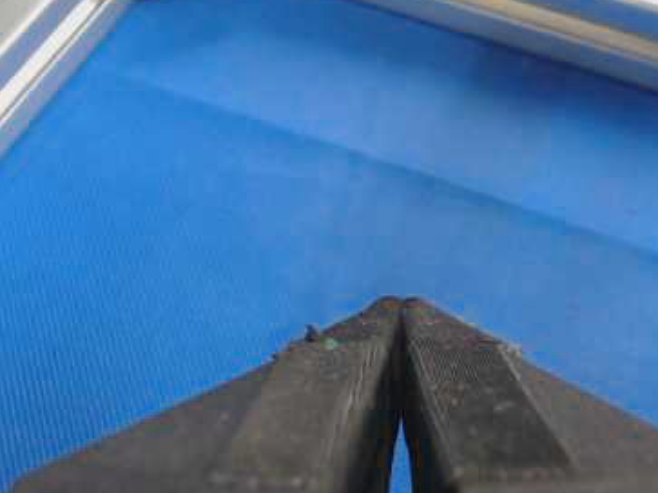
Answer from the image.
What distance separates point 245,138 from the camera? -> 12.0 in.
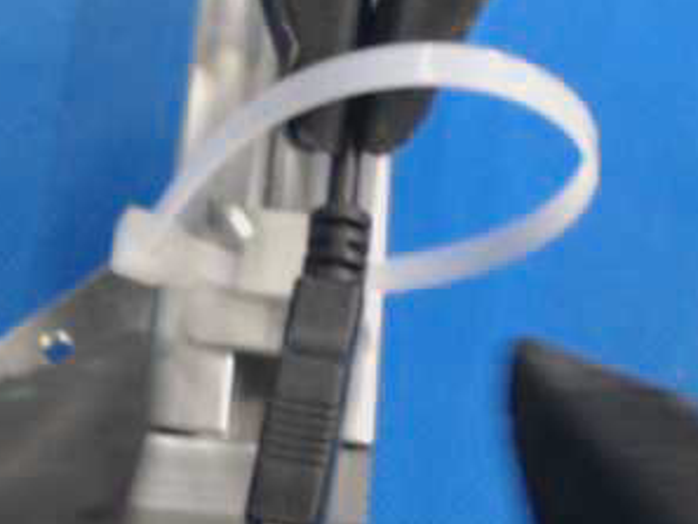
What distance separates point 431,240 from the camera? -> 9.1 in.
